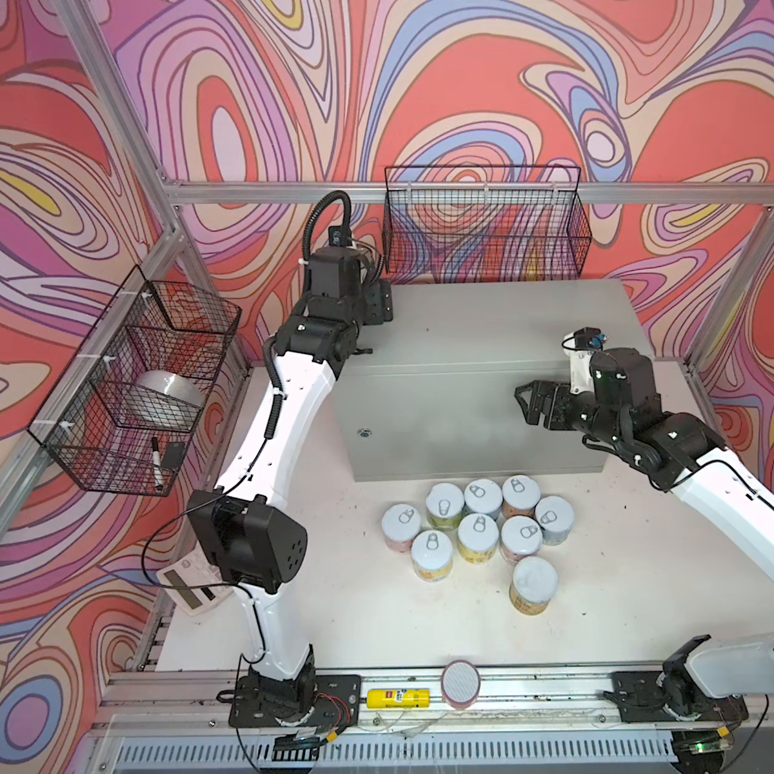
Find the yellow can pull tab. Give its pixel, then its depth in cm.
(431, 553), 85.4 cm
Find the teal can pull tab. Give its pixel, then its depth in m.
(482, 495), 0.925 m
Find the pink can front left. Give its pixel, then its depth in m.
(399, 522), 0.891 m
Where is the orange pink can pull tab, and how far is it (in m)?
(518, 491), 0.930 m
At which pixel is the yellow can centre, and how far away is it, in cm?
(478, 533), 87.4 cm
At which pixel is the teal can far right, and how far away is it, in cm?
(556, 515), 90.0 cm
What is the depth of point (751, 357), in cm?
105.8
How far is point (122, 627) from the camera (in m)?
0.80
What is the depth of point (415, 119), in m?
0.85
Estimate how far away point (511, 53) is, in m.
0.78
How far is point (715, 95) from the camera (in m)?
0.82
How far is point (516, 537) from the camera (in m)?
0.87
